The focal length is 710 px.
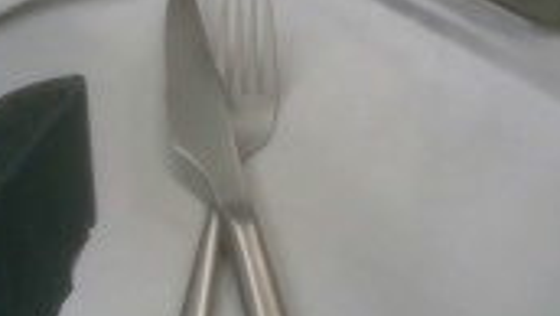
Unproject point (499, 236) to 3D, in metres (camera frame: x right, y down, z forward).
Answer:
(0.064, 0.022, 0.210)

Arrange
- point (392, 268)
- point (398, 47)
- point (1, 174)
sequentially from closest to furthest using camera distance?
1. point (1, 174)
2. point (392, 268)
3. point (398, 47)

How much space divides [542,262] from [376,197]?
51 millimetres

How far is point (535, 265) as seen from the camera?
0.203m

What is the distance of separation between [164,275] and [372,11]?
0.129 m

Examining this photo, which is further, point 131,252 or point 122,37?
point 122,37

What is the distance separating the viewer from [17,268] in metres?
0.077

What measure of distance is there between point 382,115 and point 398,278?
60 millimetres

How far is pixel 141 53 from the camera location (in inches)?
11.02

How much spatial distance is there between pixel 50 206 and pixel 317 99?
17.4 cm

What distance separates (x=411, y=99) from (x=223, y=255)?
8.4cm

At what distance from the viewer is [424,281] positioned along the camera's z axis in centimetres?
20.5

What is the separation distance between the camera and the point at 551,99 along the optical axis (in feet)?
0.772

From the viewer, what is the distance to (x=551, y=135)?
0.227 metres

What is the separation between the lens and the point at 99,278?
0.730ft

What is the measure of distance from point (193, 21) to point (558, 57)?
5.26 inches

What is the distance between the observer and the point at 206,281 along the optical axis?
0.693ft

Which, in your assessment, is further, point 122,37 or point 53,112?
point 122,37

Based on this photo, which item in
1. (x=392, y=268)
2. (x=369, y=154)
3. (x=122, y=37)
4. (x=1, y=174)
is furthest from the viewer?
(x=122, y=37)

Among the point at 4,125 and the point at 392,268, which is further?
the point at 392,268

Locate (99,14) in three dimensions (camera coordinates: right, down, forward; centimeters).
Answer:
(-7.8, -6.2, 29.9)

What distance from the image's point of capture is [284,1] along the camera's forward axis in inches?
11.24

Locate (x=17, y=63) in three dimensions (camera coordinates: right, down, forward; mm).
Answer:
(-108, -39, 288)
